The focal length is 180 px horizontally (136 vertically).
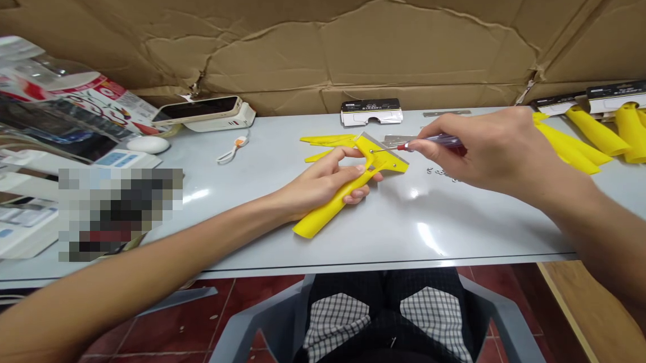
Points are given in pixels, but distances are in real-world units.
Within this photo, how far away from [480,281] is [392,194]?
40.78 inches

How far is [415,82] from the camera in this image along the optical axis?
31.6 cm

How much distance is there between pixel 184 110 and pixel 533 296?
148.4 centimetres

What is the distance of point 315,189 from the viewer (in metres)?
0.208

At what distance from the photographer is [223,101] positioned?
0.483 m

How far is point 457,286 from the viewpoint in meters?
0.346

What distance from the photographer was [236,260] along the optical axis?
10.74 inches

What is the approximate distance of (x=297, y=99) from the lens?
408 millimetres

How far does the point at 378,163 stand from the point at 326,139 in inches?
5.50

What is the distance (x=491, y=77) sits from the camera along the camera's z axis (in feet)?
0.875

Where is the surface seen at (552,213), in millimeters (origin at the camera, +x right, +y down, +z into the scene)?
(193, 36, 103)

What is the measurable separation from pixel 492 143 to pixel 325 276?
530mm

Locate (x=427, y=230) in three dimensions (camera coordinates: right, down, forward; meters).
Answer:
(0.130, 0.085, 0.203)

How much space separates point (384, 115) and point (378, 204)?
0.778ft

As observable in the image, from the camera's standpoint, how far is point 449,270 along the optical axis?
36.4 centimetres

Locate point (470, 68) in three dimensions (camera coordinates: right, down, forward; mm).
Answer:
(257, -273, 268)

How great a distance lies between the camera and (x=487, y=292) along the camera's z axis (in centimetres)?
31.6

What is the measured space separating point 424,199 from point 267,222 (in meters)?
0.201
